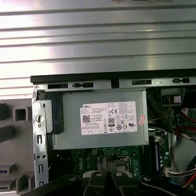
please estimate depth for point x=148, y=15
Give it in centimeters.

39.5 centimeters.

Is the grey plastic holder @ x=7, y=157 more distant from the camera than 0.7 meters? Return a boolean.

False

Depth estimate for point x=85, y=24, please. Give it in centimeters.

38.9 centimeters from the camera.

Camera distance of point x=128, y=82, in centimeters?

Its depth is about 21.7 centimeters.

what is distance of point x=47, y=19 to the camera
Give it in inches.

Roughly 15.2 inches from the viewpoint.

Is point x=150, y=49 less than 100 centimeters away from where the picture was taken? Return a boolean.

True

